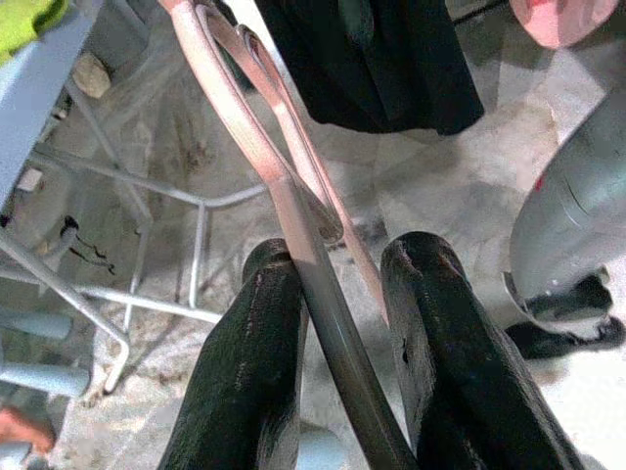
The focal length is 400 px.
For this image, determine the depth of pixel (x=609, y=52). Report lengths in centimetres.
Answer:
95.3 cm.
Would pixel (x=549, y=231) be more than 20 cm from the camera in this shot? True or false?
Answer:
true
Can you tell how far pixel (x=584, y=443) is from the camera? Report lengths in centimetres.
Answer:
Estimated at 63.7 cm.
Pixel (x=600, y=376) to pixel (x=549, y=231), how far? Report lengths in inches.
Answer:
Around 19.5 in, point to point.
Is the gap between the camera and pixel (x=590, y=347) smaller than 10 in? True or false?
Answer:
false
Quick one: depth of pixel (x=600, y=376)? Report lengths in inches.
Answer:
Approximately 26.3 in.
